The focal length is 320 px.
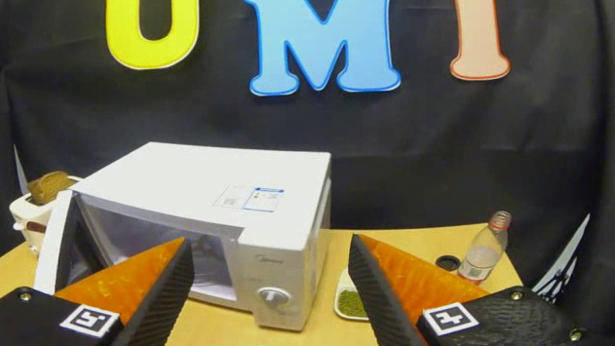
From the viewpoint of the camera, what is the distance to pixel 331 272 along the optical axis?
0.583 meters

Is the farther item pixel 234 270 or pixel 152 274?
pixel 234 270

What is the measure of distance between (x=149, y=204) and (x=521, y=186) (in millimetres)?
816

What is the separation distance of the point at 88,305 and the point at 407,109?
0.658 m

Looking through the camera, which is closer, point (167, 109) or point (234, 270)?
point (234, 270)

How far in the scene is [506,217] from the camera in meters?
0.385

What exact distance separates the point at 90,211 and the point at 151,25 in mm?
500

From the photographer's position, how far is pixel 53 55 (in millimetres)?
626

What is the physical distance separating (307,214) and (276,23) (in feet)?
1.490

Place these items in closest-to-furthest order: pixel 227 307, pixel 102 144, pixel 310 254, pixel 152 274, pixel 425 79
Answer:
pixel 152 274, pixel 310 254, pixel 227 307, pixel 425 79, pixel 102 144

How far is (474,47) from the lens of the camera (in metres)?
0.554

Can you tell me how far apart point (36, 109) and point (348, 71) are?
3.135 ft

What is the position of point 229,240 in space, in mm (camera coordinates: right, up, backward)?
(-93, -98, -372)

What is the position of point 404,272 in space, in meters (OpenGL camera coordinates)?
(0.042, -0.050, -0.124)

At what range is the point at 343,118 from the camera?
0.659m

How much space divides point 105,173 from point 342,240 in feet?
1.648

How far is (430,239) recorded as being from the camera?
650 mm

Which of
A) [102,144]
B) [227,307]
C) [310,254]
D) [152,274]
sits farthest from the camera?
[102,144]

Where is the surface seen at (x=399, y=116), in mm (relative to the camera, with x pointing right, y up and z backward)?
(200, 131, -643)

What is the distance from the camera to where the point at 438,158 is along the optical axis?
0.673 metres

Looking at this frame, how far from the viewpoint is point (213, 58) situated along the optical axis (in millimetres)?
621

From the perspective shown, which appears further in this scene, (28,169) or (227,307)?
(28,169)

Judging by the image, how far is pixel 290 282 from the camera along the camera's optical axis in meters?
0.362
